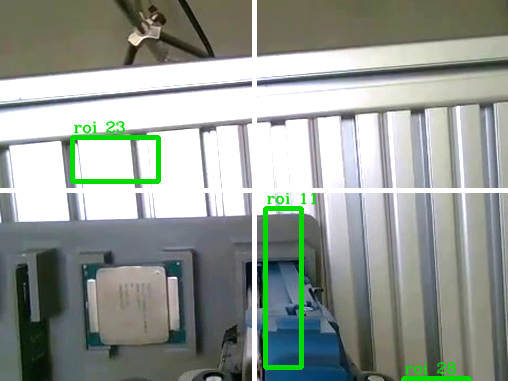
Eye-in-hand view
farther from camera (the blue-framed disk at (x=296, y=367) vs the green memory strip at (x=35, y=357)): The green memory strip.
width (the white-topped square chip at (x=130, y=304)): 37 mm.
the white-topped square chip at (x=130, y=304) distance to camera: 230 mm.
